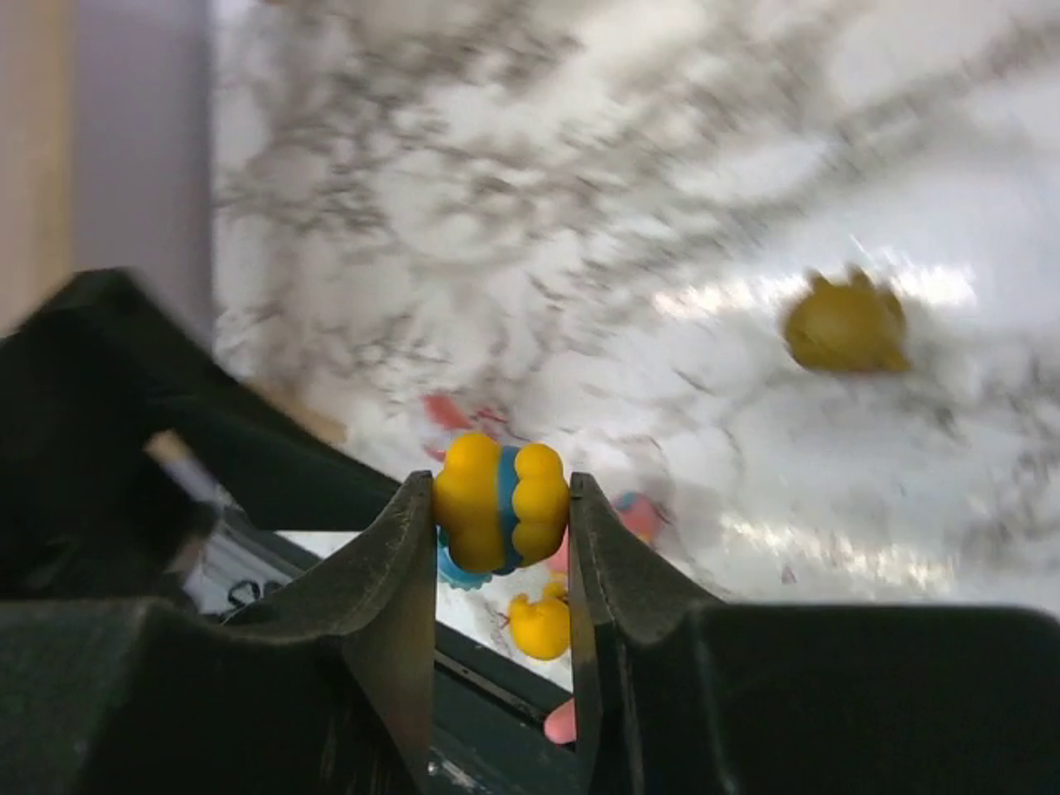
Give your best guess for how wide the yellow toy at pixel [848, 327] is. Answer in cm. 4.2 cm
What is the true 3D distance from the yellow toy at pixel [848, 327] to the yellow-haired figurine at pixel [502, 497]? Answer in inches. 6.1 in
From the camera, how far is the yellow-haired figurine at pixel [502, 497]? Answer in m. 0.131 m
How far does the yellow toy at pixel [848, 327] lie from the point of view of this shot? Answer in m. 0.225 m
